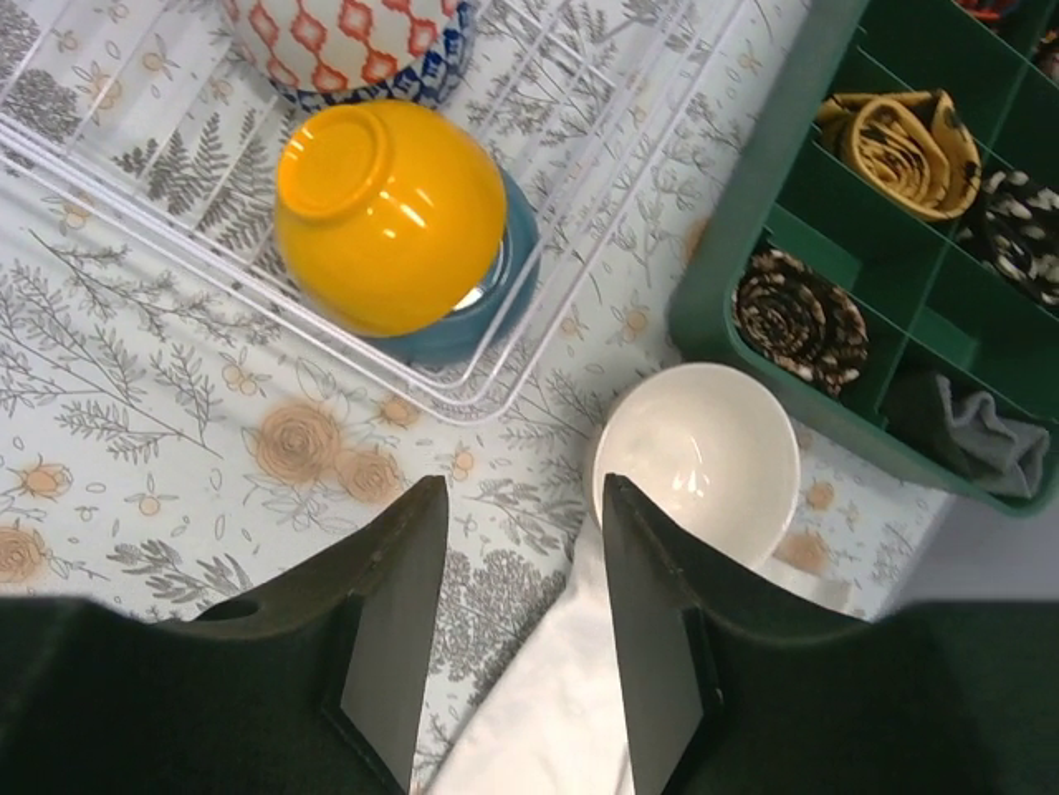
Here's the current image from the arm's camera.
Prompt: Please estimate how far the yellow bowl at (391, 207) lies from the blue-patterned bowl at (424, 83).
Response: 3.4 inches.

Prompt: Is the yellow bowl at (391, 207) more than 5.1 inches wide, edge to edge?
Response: No.

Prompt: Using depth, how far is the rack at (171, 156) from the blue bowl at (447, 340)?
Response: 6.6 inches.

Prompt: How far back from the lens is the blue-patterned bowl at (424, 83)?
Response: 12.1 inches.

